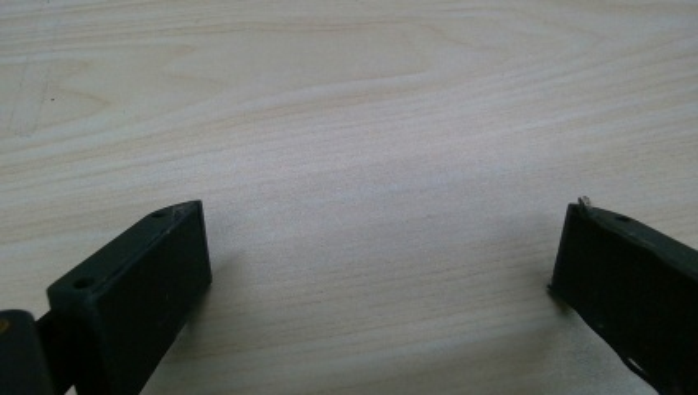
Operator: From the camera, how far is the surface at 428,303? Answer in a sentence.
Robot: The surface at 428,303 has a depth from the camera of 9.5 centimetres.
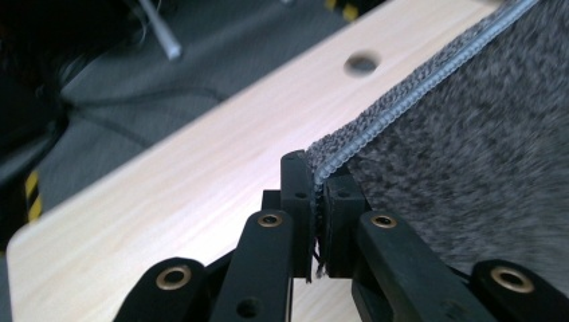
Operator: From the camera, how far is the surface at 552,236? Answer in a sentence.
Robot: The surface at 552,236 has a depth from the camera of 21.1 centimetres.
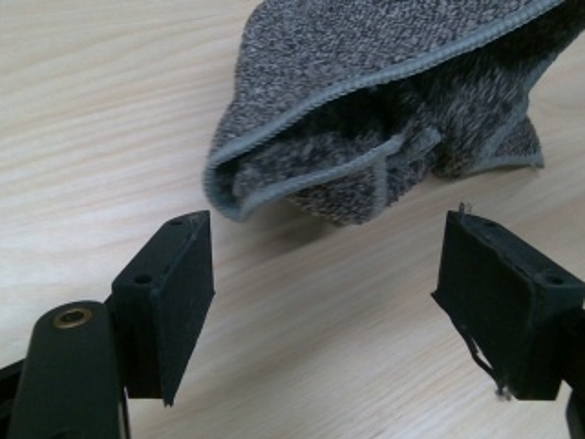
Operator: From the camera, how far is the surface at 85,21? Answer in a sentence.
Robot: The surface at 85,21 has a depth from the camera of 21.4 centimetres.
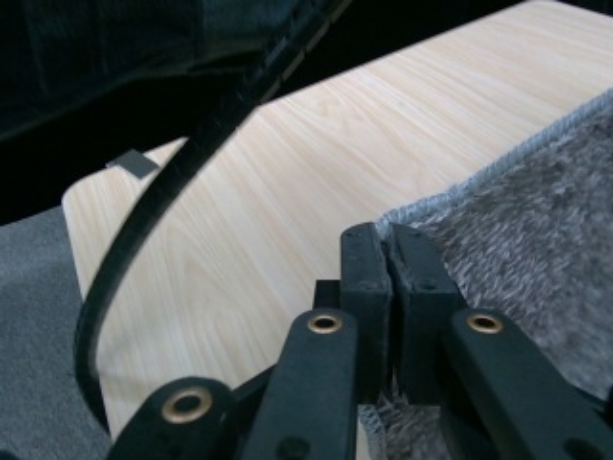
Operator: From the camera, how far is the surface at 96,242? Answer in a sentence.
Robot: The surface at 96,242 has a depth from the camera of 32.5 centimetres.
